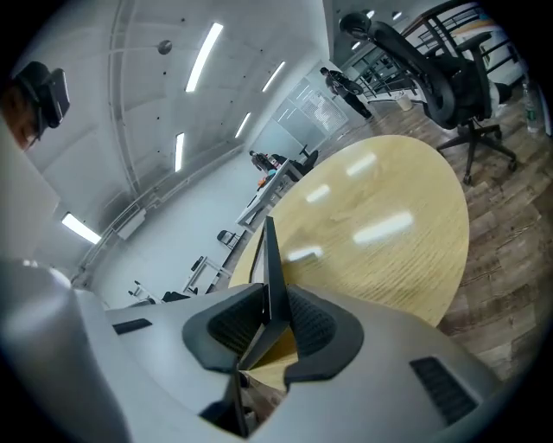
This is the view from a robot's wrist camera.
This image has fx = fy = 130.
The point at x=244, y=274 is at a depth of 38 cm.
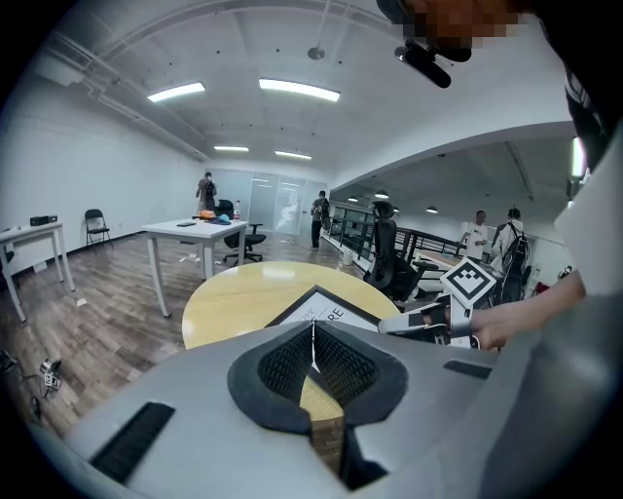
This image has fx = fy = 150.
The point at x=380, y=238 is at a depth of 135 cm.
